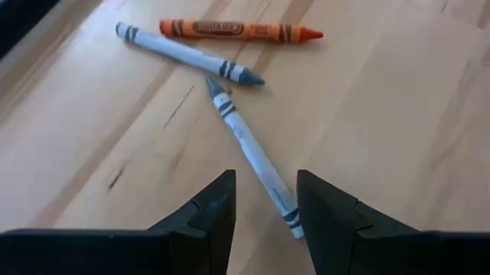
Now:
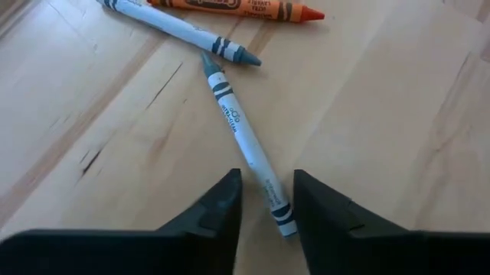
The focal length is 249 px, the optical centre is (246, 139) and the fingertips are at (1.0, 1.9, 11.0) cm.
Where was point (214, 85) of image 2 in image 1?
[219, 106]
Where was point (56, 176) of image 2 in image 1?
[88, 192]
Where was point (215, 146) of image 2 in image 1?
[225, 160]
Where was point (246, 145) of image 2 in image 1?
[253, 157]
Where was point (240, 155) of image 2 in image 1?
[249, 167]
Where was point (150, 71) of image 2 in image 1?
[165, 95]
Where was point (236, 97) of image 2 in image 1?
[241, 115]
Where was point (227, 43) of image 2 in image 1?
[233, 66]
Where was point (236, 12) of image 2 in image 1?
[241, 37]
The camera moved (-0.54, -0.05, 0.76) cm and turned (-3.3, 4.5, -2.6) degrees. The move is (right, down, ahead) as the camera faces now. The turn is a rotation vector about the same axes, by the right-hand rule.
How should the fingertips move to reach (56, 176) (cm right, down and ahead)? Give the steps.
Match in image 1: (88, 192)
Lens distortion: small
Corrected for the turn = (88, 192) rotated by (3.3, -4.5, 2.6) degrees = (59, 172)
Disparity in y = 172 - 176 = -4 px, too small to triangulate
Depth ≈ 9.3 cm
Right of the camera = (x - centre x) × depth / focal length = (56 - 246) × 9.3 / 249 = -7.1 cm
Down from the camera = (y - centre y) × depth / focal length = (176 - 139) × 9.3 / 249 = 1.4 cm
Offset = (right, down, depth) - fingertips = (-7.1, 1.4, 9.3) - (1.0, 1.9, 11.0) = (-8.1, -0.5, -1.7) cm
If I closed now, would that point be between the fingertips? no
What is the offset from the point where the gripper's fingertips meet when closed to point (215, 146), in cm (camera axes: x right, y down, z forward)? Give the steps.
Match in image 1: (225, 160)
Lens distortion: small
Corrected for the turn = (225, 160) rotated by (3.3, -4.5, 2.6) degrees = (205, 144)
Disparity in x = 205 - 215 = -10 px
Pixels from centre = 205 - 246 = -41 px
Depth = (focal length × move right - pixels from centre × move ahead) / disparity = (249 × (-0.54) - (-41) × 0.76) / (-10) = (-134.46 - (-31.16)) / (-10) = -103.3 / (-10) = 10.3 cm
Right of the camera = (x - centre x) × depth / focal length = (215 - 246) × 10.3 / 249 = -1.3 cm
Down from the camera = (y - centre y) × depth / focal length = (146 - 139) × 10.3 / 249 = 0.3 cm
Offset = (right, down, depth) - fingertips = (-1.3, 0.3, 10.3) - (1.0, 1.9, 11.0) = (-2.3, -1.6, -0.7) cm
If I closed now, would that point be between the fingertips? maybe
